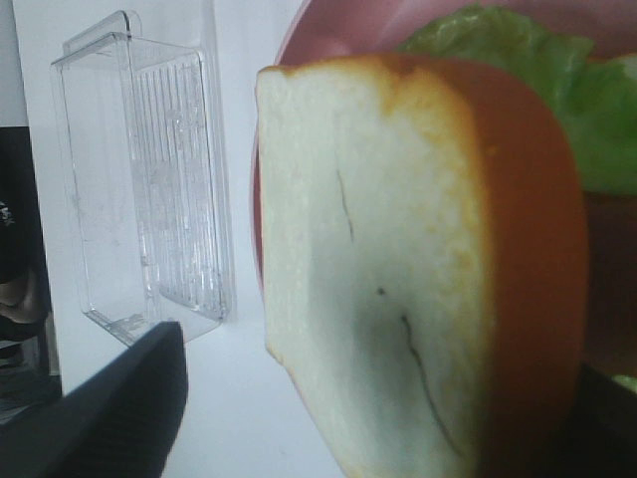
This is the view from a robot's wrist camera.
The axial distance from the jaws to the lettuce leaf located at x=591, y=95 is 2 centimetres.
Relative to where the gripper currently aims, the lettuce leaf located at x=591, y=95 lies 7 centimetres to the right and 6 centimetres up.
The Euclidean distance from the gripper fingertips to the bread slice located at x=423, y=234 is 5 centimetres.
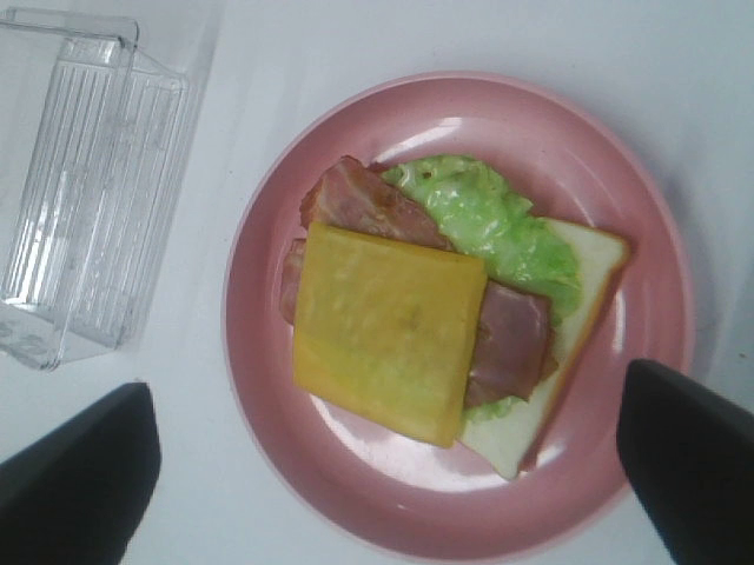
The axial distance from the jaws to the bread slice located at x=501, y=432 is 10 centimetres.
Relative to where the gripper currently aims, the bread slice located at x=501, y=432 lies 5 centimetres to the right and 8 centimetres down.
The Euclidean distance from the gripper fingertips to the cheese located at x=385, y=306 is 14 centimetres.
